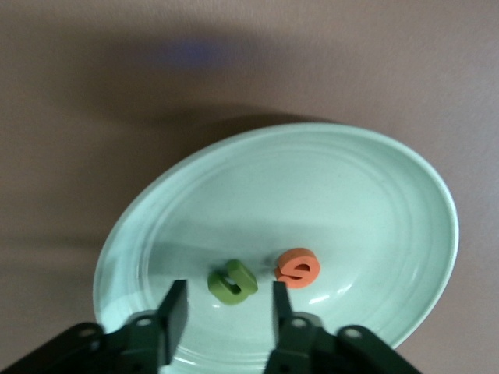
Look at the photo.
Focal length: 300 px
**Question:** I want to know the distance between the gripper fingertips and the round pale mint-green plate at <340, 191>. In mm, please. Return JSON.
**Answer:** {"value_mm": 83}

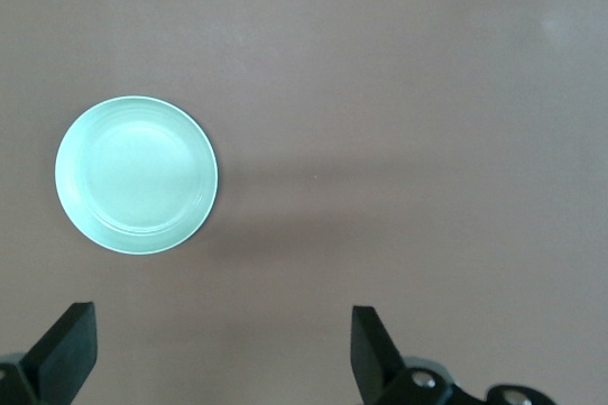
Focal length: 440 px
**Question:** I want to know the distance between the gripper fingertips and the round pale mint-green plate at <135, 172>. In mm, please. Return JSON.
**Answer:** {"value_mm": 417}

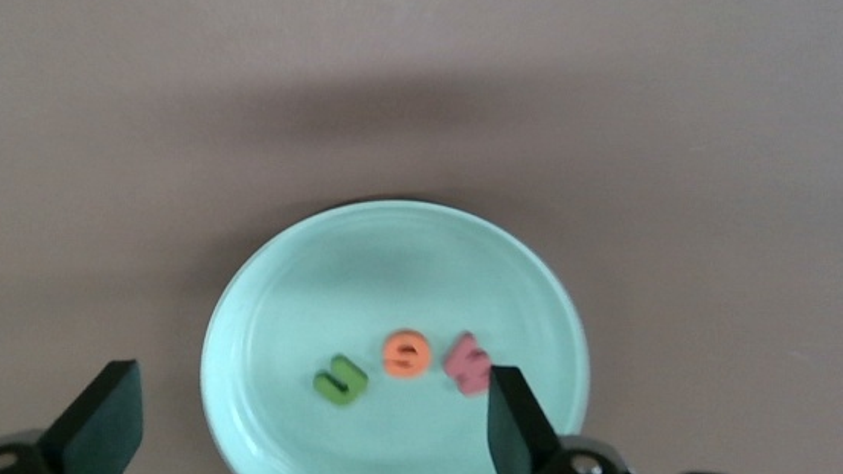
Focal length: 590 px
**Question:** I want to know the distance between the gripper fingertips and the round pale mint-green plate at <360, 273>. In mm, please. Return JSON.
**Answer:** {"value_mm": 151}

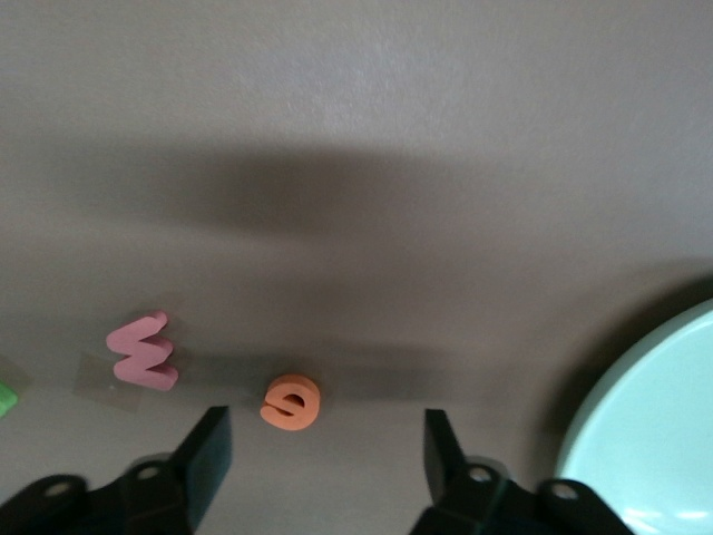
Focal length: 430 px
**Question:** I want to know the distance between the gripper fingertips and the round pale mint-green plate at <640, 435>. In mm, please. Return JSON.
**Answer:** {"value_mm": 157}

